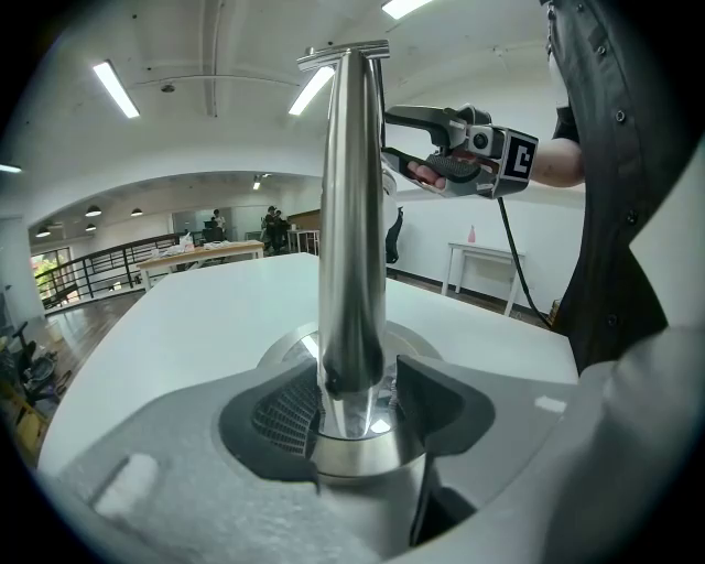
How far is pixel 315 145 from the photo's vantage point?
338.6 cm

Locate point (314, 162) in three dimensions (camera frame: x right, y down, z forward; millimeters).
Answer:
(-948, -2782, 3508)

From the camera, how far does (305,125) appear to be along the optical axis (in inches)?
115.39

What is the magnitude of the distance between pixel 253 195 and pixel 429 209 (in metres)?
5.684

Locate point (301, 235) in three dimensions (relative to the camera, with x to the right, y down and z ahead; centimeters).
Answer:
(-164.9, -131.7, 501.5)

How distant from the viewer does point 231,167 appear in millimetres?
2559

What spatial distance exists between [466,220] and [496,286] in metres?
0.994

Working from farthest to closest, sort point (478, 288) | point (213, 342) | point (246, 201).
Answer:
point (246, 201) > point (478, 288) > point (213, 342)

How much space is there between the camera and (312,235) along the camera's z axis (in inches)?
186.31

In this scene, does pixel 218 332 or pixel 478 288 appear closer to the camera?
pixel 218 332

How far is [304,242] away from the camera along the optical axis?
503.5 cm

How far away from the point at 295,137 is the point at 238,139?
1.287 metres

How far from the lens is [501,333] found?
0.718 ft

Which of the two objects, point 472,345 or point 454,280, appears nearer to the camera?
point 472,345

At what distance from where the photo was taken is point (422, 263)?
8.716ft

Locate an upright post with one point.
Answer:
(354, 219)

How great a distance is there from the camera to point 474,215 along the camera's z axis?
1.858 meters

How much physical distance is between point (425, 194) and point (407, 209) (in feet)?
1.367
